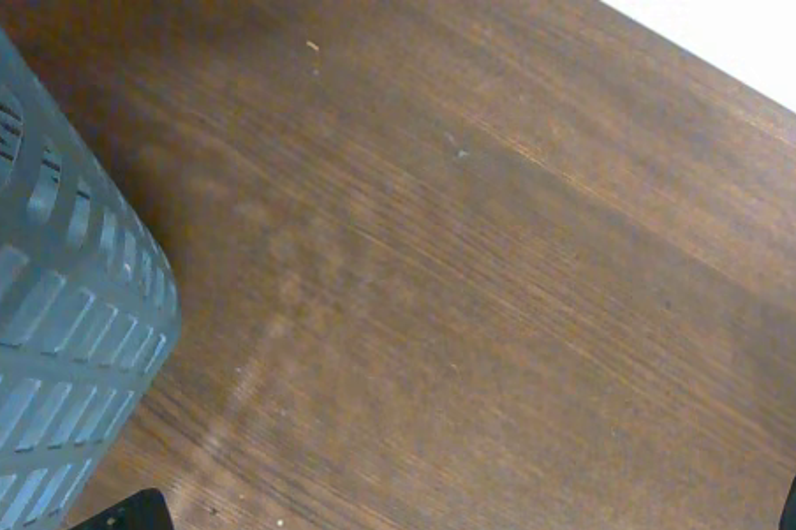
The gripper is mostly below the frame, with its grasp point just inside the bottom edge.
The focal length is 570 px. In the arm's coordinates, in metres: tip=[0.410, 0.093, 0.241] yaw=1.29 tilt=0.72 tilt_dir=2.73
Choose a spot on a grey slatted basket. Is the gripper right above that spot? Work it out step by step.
Grey slatted basket: pixel (37, 293)
Going straight down, the gripper lands at: (412, 480)
Gap right in the picture ≈ -0.124 m
Gap up in the picture ≈ 0.060 m
Picture right, in the arm's axes = (cos(yaw), sin(yaw)) = (cos(1.29), sin(1.29)) = (0.277, 0.961)
Picture up, in the arm's axes = (-sin(yaw), cos(yaw)) = (-0.961, 0.277)
Move = gap right × picture right + gap up × picture up = -0.124 × (0.277, 0.961) + 0.060 × (-0.961, 0.277) = (-0.092, -0.103) m
Goal = tip + move = (0.410, 0.093) + (-0.092, -0.103) = (0.318, -0.010) m
Length of the move = √((-0.092)² + (-0.103)²) = 0.138 m
Lined up (within 0.02 m)? 0.138 ≥ 0.02, so no
